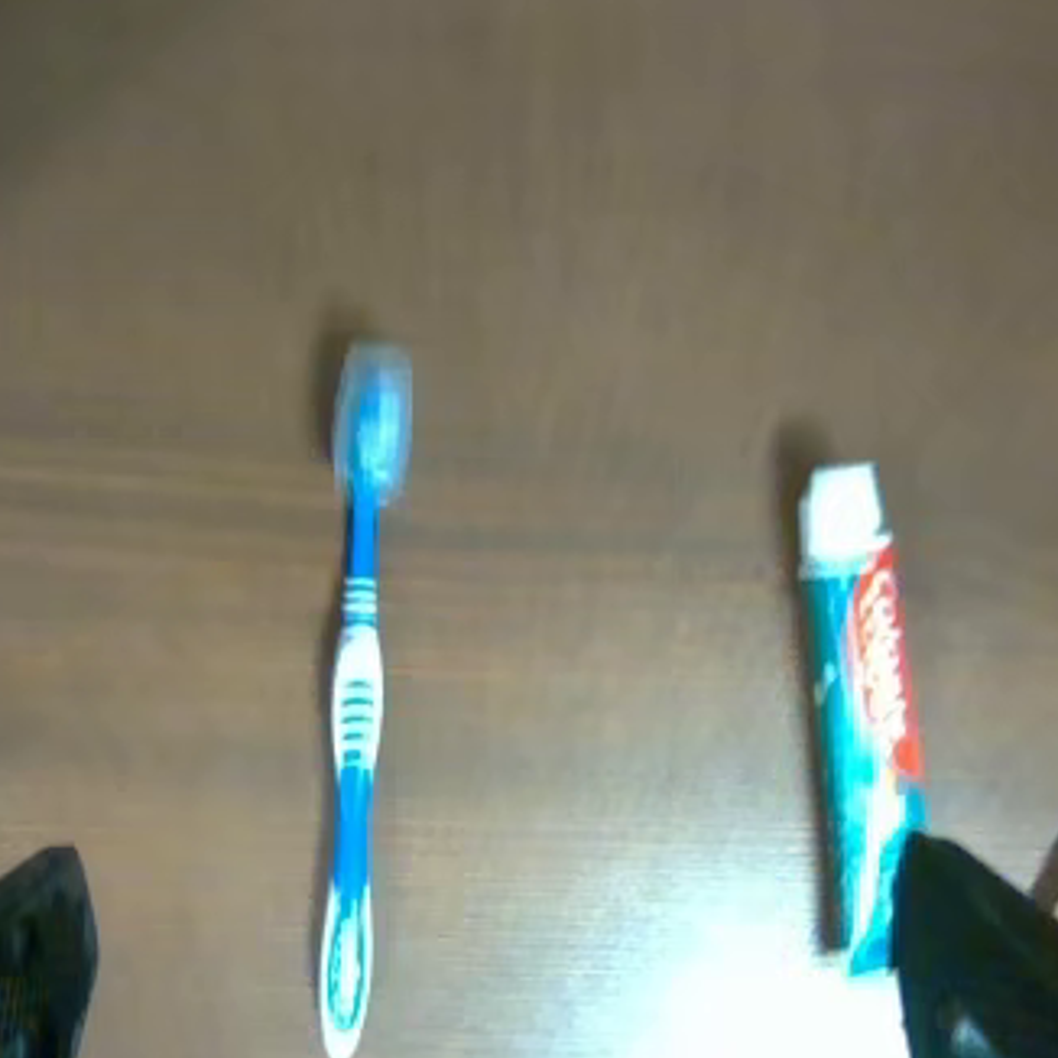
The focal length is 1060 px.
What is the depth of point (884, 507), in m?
0.311
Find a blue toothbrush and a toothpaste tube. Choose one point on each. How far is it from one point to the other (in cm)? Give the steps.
Blue toothbrush: at (374, 407), depth ≈ 29.4 cm
Toothpaste tube: at (848, 553), depth ≈ 28.9 cm
Difference across the image ≈ 13.7 cm
Depth difference = 29.4 − 28.9 = 0.5 cm
Straight-line distance = √(difference across the image² + depth difference²) = √(13.7² + 0.5²) = 13.7 cm
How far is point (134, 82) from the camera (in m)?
0.294
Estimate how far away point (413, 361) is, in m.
0.300
